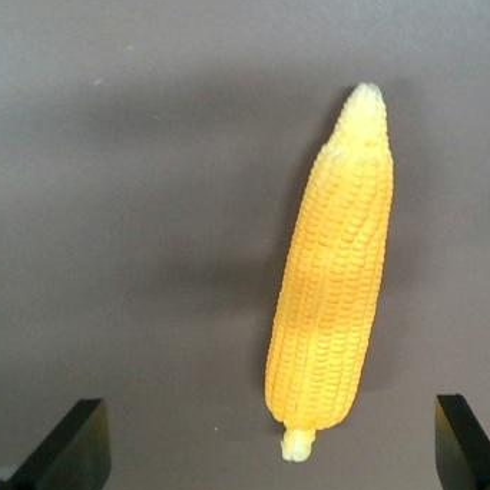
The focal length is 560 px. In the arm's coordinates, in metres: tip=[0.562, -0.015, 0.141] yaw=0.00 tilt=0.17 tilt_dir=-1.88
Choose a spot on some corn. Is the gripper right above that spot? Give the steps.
Corn: pixel (333, 271)
Going straight down, the gripper lands at: (297, 263)
Offset right in the image ≈ 0.017 m
Offset up in the image ≈ -0.001 m
Image right, in the arm's axes = (cos(yaw), sin(yaw)) = (cos(0.00), sin(0.00)) = (1.000, 0.000)
Image up, in the arm's axes = (-sin(yaw), cos(yaw)) = (0.000, 1.000)
Move = offset right * image right + offset up * image up = 0.017 * (1.000, 0.000) + (-0.001) * (0.000, 1.000) = (0.017, -0.001) m
New position = tip + move = (0.562, -0.015) + (0.017, -0.001) = (0.579, -0.016) m
Distance to move = sqrt(0.017^2 + (-0.001)^2) = 0.017 m
Lined up (within 0.02 m)? 0.017 < 0.02, so yes
